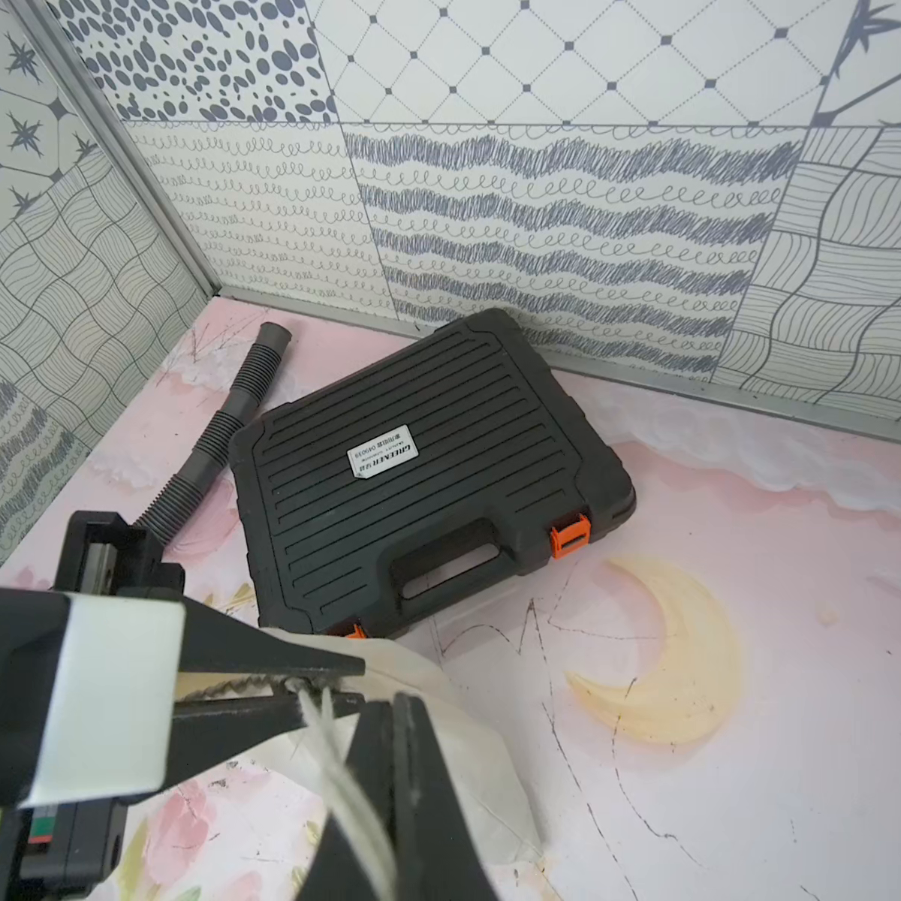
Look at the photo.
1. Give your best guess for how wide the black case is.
35.9 centimeters
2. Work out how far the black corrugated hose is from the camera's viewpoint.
62.3 centimeters
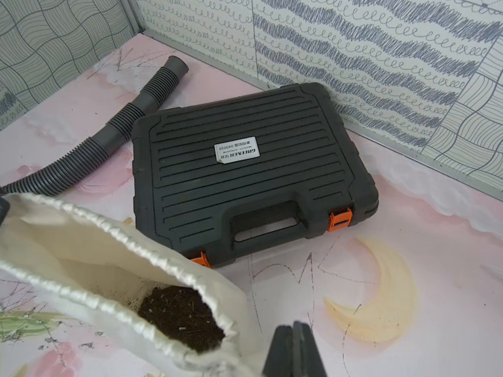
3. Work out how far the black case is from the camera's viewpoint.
41.7 centimeters
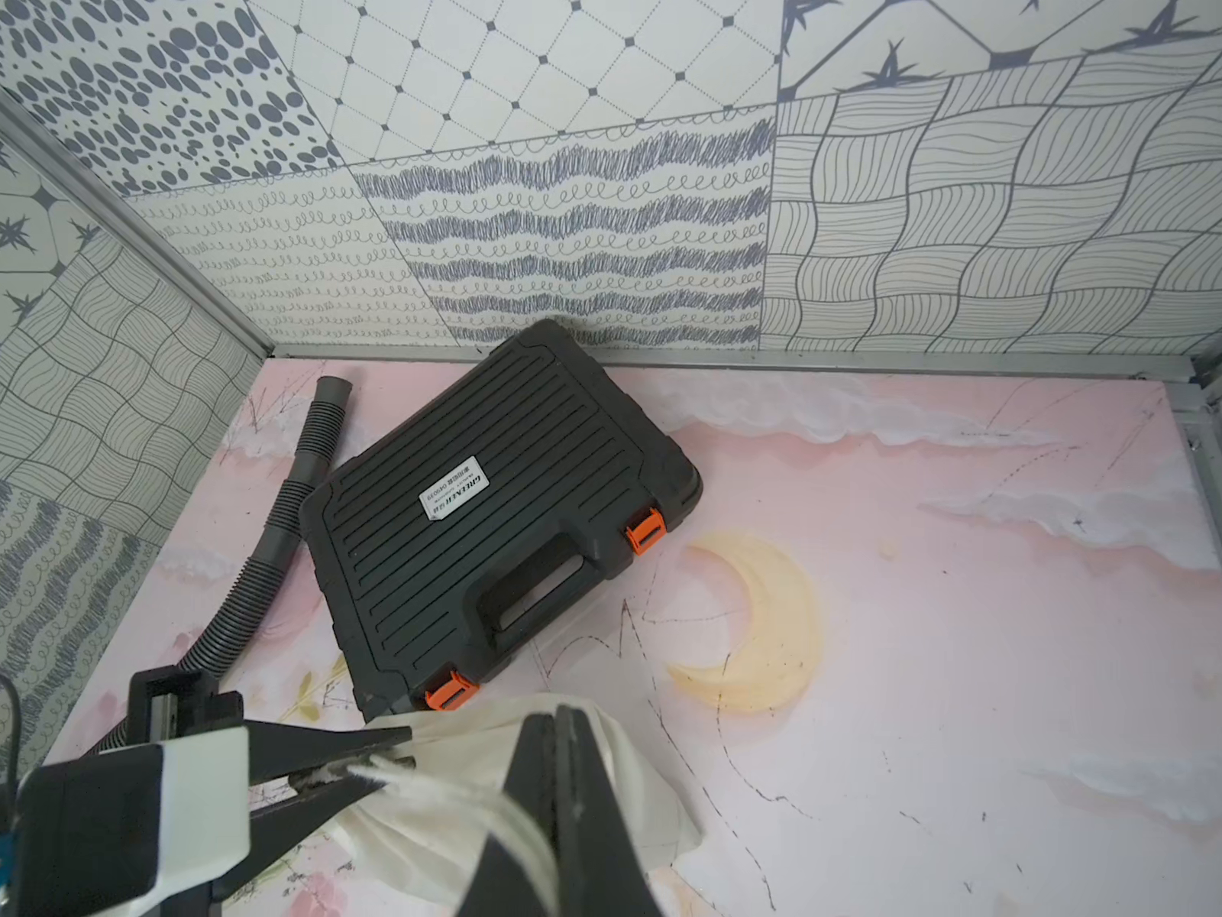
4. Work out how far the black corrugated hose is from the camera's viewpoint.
57.3 centimeters
